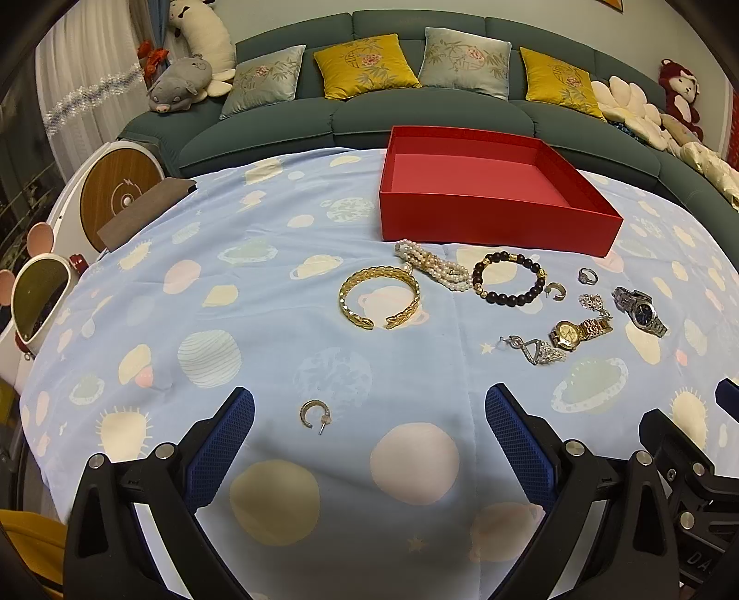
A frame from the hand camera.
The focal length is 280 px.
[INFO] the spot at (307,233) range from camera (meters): 0.275
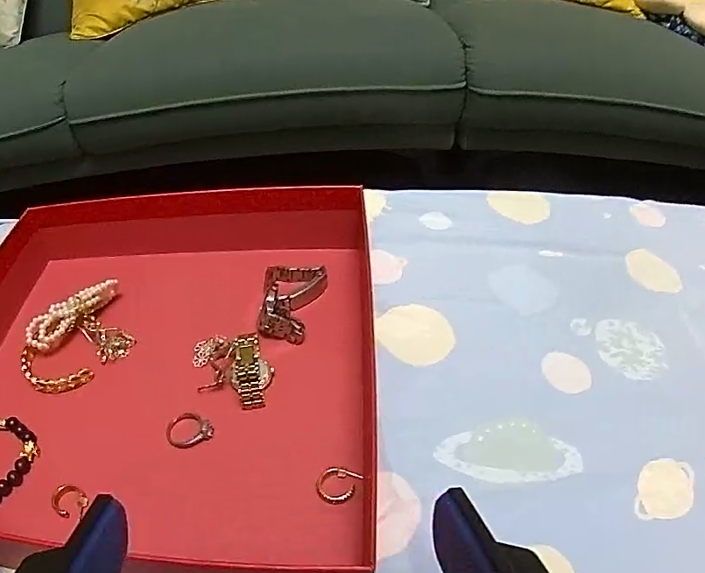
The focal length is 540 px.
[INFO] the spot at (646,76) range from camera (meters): 0.852
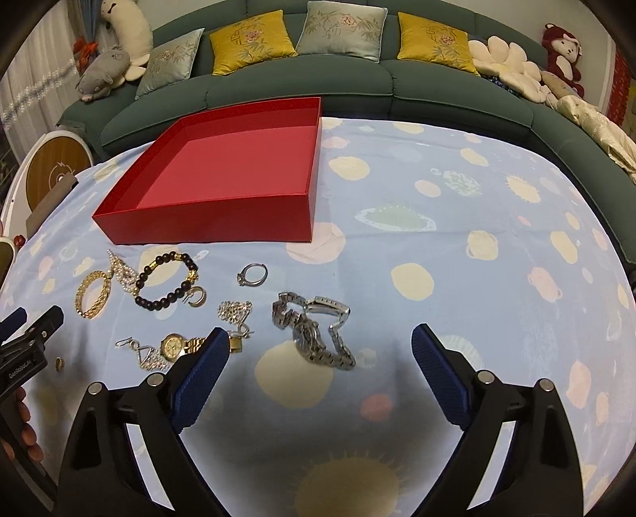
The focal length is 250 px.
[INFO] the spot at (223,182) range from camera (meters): 0.262
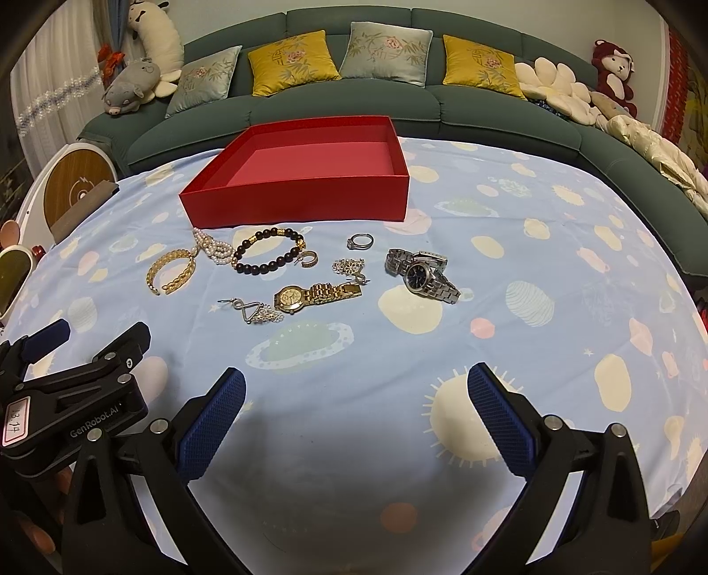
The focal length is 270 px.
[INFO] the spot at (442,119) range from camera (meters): 0.808
